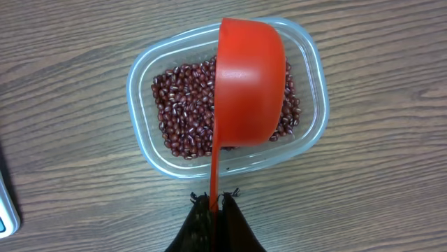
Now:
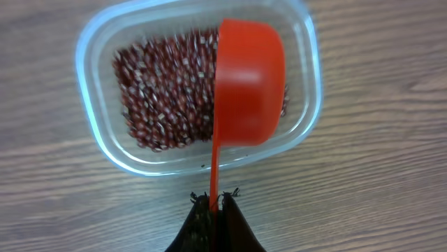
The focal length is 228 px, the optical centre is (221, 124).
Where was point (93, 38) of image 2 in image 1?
[139, 69]
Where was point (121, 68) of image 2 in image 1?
[158, 91]
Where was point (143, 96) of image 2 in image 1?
[175, 113]
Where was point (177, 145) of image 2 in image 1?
[205, 154]
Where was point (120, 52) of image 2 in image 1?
[157, 77]
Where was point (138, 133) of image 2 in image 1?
[172, 144]
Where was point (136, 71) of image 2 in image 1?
[170, 93]
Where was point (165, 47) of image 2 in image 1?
[193, 71]
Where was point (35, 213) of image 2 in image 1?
[85, 217]
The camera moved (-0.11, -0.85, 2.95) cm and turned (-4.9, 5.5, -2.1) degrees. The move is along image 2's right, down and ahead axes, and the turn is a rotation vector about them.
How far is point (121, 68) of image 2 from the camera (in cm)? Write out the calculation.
Match in image 1: (158, 91)
Lens distortion: small
Corrected for the turn = (158, 91) rotated by (4.9, -5.5, 2.1) degrees = (134, 67)
Disparity in x = 134 - 121 = 13 px
Pixels from centre = 134 - 221 = -87 px
Depth = (focal length · move right - pixels from centre · move ahead) / disparity = (228 · (-0.11) - (-87) · 2.95) / 13 = (-25.08 - (-256.65)) / 13 = 231.57 / 13 = 17.8 cm
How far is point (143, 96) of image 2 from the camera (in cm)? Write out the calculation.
Match in image 1: (175, 113)
Lens distortion: small
Corrected for the turn = (175, 113) rotated by (4.9, -5.5, 2.1) degrees = (152, 91)
Disparity in x = 152 - 143 = 9 px, too small to triangulate
Depth ≈ 17.5 cm
